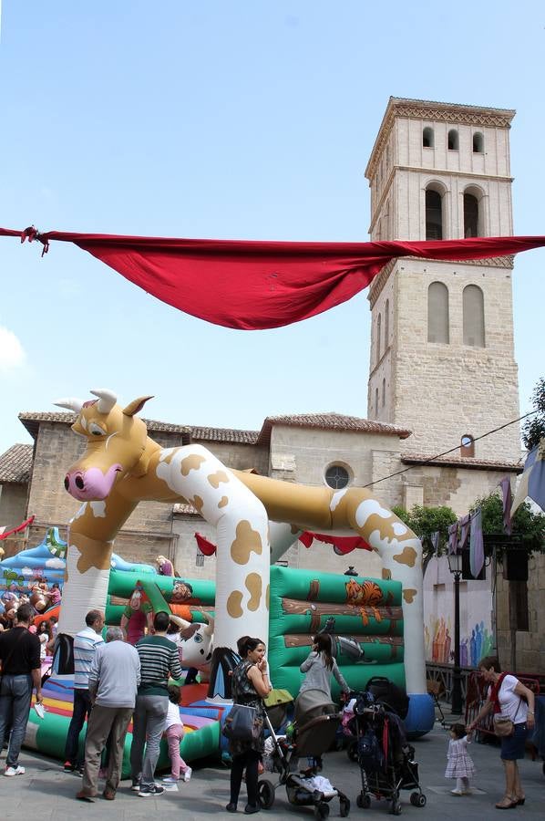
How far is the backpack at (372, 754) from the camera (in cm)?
706.2
